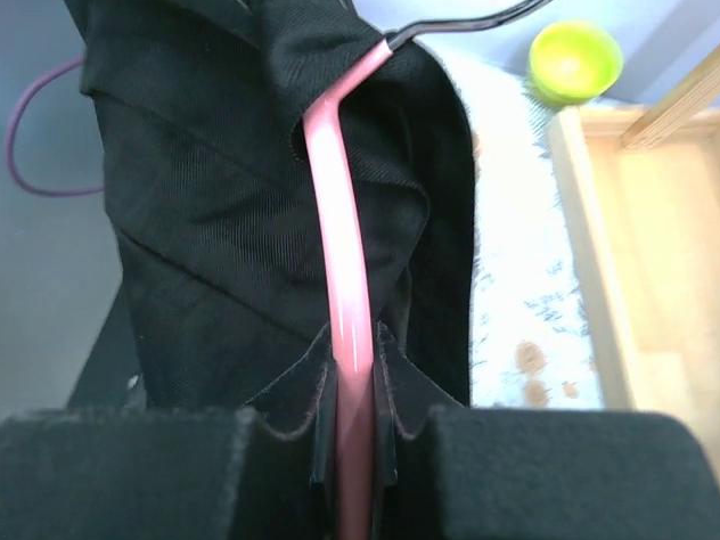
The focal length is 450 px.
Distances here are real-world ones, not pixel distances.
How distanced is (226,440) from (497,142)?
1.977 feet

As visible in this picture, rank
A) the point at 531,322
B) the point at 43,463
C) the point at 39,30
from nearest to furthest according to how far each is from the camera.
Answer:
the point at 43,463
the point at 531,322
the point at 39,30

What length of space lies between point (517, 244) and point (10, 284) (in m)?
0.574

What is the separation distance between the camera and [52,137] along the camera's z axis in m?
0.546

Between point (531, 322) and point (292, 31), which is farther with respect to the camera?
point (531, 322)

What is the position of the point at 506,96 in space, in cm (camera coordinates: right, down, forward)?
(19.8, -23.4, 60.3)

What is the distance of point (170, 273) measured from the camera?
0.535ft

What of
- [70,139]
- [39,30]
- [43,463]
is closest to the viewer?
[43,463]

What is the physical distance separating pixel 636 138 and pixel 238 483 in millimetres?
660

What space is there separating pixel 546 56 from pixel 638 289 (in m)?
0.321

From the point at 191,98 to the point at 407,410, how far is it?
0.484 feet

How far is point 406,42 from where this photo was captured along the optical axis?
0.376ft

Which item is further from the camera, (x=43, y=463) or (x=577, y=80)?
(x=577, y=80)

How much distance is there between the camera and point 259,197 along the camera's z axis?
6.56 inches

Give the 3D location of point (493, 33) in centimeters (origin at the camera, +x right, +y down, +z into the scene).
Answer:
(18.5, -32.6, 61.5)

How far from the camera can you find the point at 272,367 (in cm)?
15.8

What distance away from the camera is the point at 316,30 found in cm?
11.0

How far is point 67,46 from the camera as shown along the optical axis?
0.591m

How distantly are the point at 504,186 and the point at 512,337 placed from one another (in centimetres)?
19.0

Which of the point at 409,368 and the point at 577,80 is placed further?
the point at 577,80

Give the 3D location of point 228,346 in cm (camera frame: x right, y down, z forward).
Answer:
(-4.7, 2.7, 15.9)

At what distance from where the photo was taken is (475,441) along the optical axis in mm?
33

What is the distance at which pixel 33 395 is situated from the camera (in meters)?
0.450
